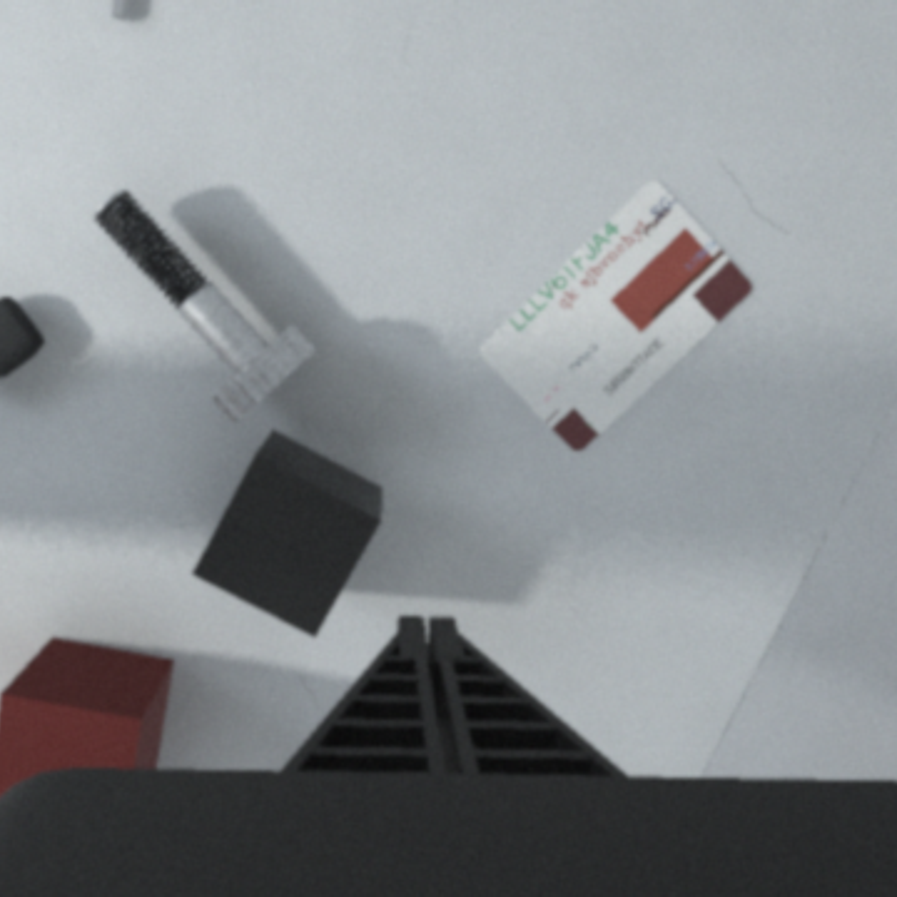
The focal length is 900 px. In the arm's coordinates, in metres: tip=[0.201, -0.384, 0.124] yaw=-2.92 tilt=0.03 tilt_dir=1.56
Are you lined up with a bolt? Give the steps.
Bolt: pixel (205, 307)
Where the gripper would land: (407, 465)
Offset right in the picture ≈ -0.069 m
Offset up in the picture ≈ 0.059 m
Picture right, in the arm's axes = (cos(yaw), sin(yaw)) = (cos(-2.92), sin(-2.92)) = (-0.976, -0.220)
Picture up, in the arm's axes = (-sin(yaw), cos(yaw)) = (0.220, -0.976)
Move = offset right · picture right + offset up · picture up = -0.069 · (-0.976, -0.220) + 0.059 · (0.220, -0.976) = (0.080, -0.042) m
New position = tip + move = (0.201, -0.384) + (0.080, -0.042) = (0.281, -0.426) m
Length of the move = √(0.080² + (-0.042)²) = 0.090 m
Lined up (within 0.02 m)? 0.090 ≥ 0.02, so no
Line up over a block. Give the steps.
Block: pixel (292, 534)
Where the gripper would land: (407, 465)
Offset right in the picture ≈ -0.038 m
Offset up in the picture ≈ -0.014 m
Picture right, in the arm's axes = (cos(yaw), sin(yaw)) = (cos(-2.92), sin(-2.92)) = (-0.976, -0.220)
Picture up, in the arm's axes = (-sin(yaw), cos(yaw)) = (0.220, -0.976)
Move = offset right · picture right + offset up · picture up = -0.038 · (-0.976, -0.220) + (-0.014) · (0.220, -0.976) = (0.034, 0.022) m
New position = tip + move = (0.201, -0.384) + (0.034, 0.022) = (0.235, -0.362) m
Length of the move = √(0.034² + 0.022²) = 0.040 m
Already lined up (within 0.02 m)? 0.040 ≥ 0.02, so no
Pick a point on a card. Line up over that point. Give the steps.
Card: pixel (616, 317)
Where the gripper would land: (407, 465)
Offset right in the picture ≈ 0.074 m
Offset up in the picture ≈ 0.056 m
Picture right, in the arm's axes = (cos(yaw), sin(yaw)) = (cos(-2.92), sin(-2.92)) = (-0.976, -0.220)
Picture up, in the arm's axes = (-sin(yaw), cos(yaw)) = (0.220, -0.976)
Move = offset right · picture right + offset up · picture up = 0.074 · (-0.976, -0.220) + 0.056 · (0.220, -0.976) = (-0.060, -0.071) m
New position = tip + move = (0.201, -0.384) + (-0.060, -0.071) = (0.141, -0.455) m
Length of the move = √((-0.060)² + (-0.071)²) = 0.093 m
Already lined up (within 0.02 m)? 0.093 ≥ 0.02, so no
